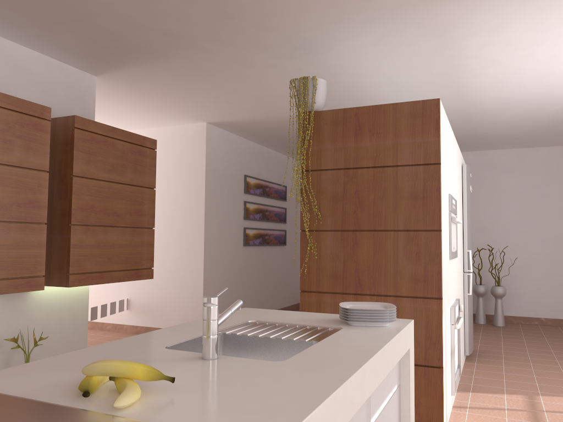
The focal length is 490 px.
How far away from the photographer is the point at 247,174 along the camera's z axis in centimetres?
656

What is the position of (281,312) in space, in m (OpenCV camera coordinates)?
(0.00, 0.47, 2.25)

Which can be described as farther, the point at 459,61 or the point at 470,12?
the point at 459,61

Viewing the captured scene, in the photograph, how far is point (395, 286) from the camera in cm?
298

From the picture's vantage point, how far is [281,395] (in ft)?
3.42

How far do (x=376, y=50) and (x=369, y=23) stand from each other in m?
0.46

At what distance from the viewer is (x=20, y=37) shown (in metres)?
3.31

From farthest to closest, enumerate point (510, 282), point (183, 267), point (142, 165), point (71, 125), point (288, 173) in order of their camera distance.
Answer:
point (288, 173) → point (510, 282) → point (183, 267) → point (142, 165) → point (71, 125)

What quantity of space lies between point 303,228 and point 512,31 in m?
1.86

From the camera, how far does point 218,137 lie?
5896mm

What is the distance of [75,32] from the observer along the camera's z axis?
323cm

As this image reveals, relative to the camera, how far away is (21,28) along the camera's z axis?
3179 millimetres

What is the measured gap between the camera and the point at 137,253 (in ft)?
13.0

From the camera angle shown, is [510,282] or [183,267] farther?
[510,282]

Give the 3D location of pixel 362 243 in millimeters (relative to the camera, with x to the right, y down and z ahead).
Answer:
(509, 203, 3079)

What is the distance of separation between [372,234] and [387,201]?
230 mm

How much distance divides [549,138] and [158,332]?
6.19m

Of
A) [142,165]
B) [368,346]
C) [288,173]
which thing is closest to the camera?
[368,346]

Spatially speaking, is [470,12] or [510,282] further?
[510,282]

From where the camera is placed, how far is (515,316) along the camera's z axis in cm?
691

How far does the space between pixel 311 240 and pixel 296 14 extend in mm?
1414

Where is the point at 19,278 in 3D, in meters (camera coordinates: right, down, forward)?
(-1.62, 0.42, 3.02)

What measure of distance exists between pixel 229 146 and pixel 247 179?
0.60 meters
